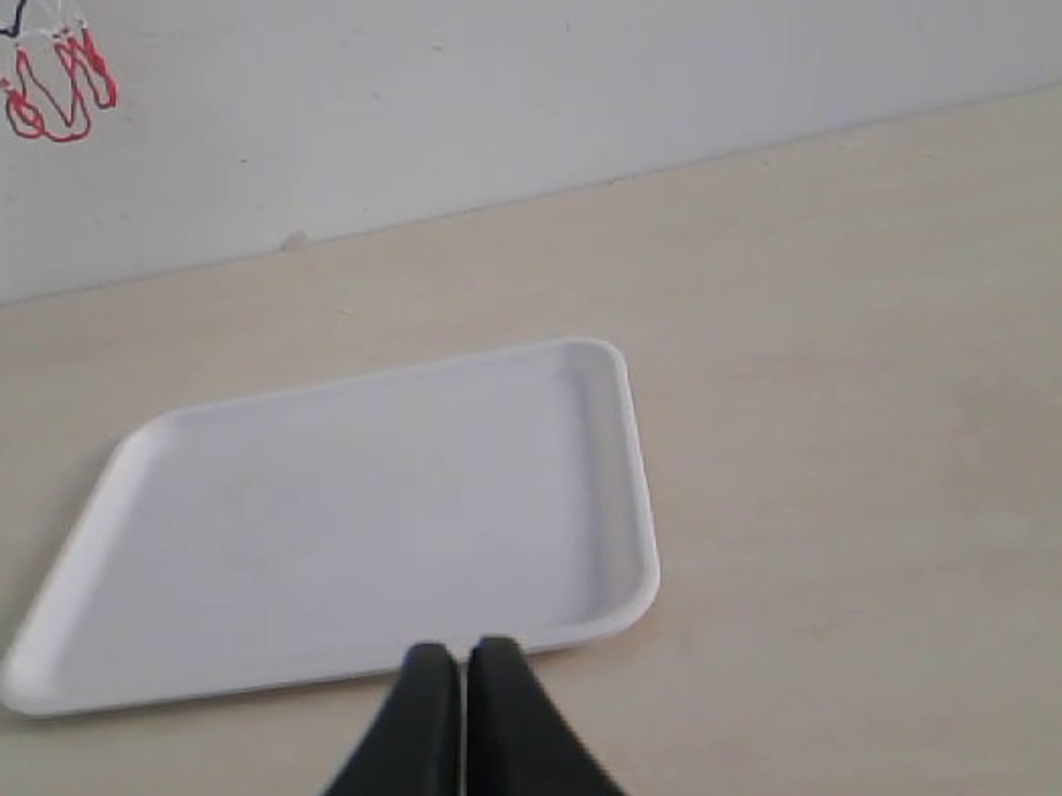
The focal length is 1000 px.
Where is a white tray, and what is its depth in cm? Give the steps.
Position in the image: (275, 539)
Edge pixels: (48, 579), (645, 479)
Apparent span = sqrt((645 - 48)^2 + (579 - 479)^2) = 605 px
Real span: about 26.5 cm
Depth = focal length * real span / apparent span = 1000 * 26.5 / 605 = 43.8 cm
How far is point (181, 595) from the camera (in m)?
0.425
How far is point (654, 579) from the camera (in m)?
0.360
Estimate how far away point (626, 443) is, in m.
0.426
